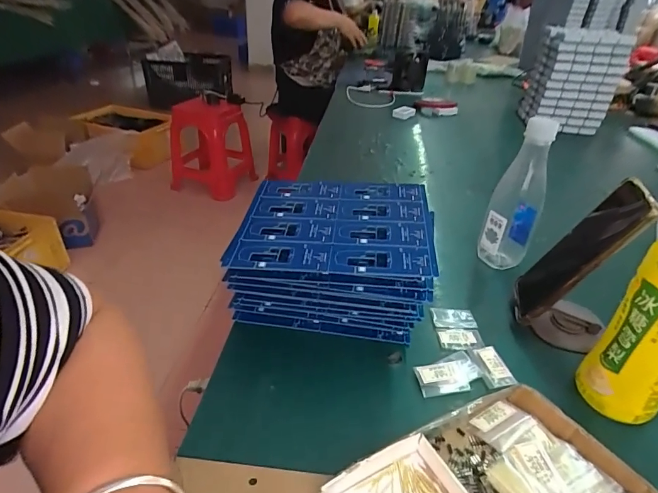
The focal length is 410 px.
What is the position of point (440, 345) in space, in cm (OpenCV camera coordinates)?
(11.8, 10.4, 43.1)

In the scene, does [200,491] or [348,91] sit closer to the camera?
[200,491]

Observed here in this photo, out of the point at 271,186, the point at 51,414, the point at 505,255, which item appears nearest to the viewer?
the point at 51,414

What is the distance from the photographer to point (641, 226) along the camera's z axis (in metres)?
0.35

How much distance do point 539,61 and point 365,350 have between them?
937 millimetres

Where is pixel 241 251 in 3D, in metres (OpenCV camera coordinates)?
(-0.084, 0.005, 0.393)

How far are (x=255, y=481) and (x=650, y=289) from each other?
13.00 inches

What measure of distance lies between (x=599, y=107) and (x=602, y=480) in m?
0.97

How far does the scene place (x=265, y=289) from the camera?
410 millimetres

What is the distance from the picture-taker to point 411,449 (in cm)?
32.3

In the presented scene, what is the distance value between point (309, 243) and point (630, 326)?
0.28 meters

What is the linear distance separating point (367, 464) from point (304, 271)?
16.6 centimetres

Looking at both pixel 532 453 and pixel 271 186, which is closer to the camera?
pixel 532 453

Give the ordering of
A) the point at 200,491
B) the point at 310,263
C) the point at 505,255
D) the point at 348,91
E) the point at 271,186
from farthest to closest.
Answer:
the point at 348,91 → the point at 505,255 → the point at 271,186 → the point at 310,263 → the point at 200,491

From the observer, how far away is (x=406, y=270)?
0.36 metres

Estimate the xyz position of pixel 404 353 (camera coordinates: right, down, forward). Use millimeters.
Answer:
(77, 110, 420)

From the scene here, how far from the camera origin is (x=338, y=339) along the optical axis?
0.43 m

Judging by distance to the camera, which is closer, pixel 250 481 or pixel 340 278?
pixel 250 481

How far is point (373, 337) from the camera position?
1.434ft

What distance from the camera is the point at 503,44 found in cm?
204.1

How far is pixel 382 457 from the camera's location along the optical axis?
11.98 inches

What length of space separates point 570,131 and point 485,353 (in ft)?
2.84

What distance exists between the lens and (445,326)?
45.2 centimetres
